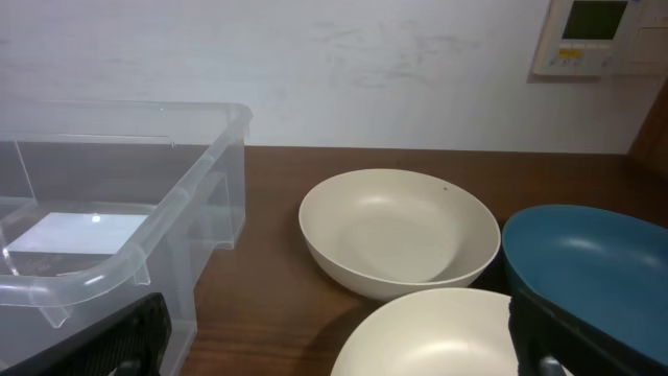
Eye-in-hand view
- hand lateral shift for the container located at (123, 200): Left by 271mm
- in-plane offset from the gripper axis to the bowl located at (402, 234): Right by 82mm, down by 146mm
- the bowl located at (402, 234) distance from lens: 399mm
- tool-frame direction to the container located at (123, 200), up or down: Down
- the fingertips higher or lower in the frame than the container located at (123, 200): Lower
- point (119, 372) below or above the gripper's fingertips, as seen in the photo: Below
